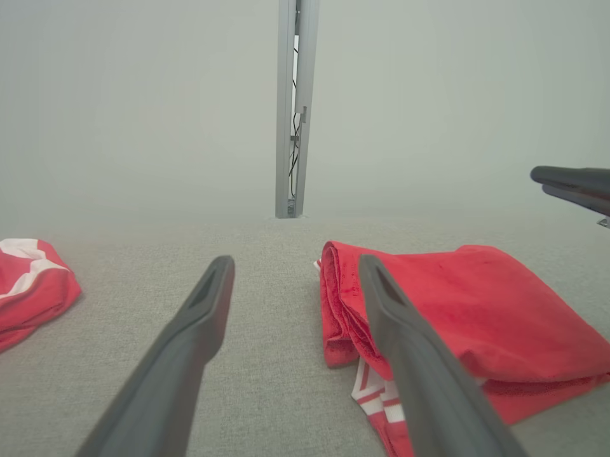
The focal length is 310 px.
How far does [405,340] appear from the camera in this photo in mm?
70

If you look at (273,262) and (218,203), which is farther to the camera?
(218,203)

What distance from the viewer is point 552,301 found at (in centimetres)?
23.9

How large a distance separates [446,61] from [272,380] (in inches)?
29.14

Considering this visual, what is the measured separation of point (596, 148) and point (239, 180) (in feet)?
3.133

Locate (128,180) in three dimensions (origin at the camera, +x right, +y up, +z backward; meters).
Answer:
(-0.387, 0.105, -0.677)

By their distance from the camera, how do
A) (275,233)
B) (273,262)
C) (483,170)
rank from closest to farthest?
1. (273,262)
2. (275,233)
3. (483,170)

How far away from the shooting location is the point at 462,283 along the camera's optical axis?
0.831 feet

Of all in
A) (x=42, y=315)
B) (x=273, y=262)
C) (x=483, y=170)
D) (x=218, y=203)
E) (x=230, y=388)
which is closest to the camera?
(x=230, y=388)

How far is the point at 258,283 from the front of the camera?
310 millimetres

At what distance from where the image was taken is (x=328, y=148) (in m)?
0.734

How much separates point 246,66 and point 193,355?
66.0 centimetres

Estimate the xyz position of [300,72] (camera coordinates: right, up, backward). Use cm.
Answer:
(-1.0, 32.2, -65.4)

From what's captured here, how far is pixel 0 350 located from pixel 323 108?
65.0cm

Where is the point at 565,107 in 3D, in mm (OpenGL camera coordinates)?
(643, 300, -769)

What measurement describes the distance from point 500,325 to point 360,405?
0.384 feet

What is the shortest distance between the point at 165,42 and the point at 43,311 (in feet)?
1.757

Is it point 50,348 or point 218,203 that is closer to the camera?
point 50,348

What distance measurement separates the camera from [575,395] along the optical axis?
212 millimetres

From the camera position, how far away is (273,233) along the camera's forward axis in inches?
16.68

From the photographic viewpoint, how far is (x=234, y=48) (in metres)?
0.605

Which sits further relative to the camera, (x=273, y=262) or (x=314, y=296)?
(x=273, y=262)

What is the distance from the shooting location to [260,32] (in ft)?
1.977
